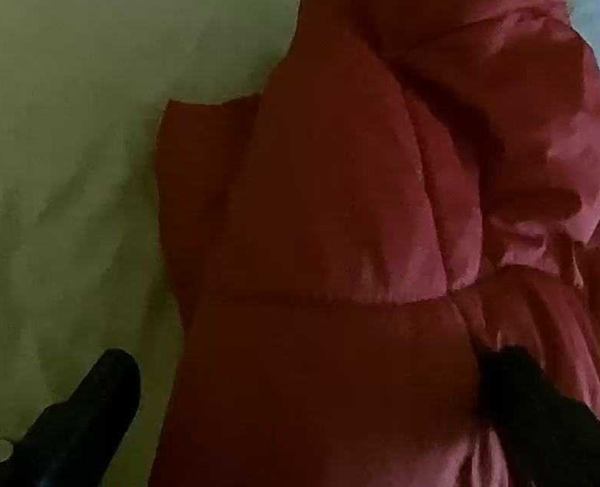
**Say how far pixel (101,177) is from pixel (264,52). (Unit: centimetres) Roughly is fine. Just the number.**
11

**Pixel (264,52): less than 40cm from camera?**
yes

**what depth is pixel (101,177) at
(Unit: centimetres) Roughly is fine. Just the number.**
16

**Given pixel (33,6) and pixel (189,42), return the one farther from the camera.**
pixel (189,42)

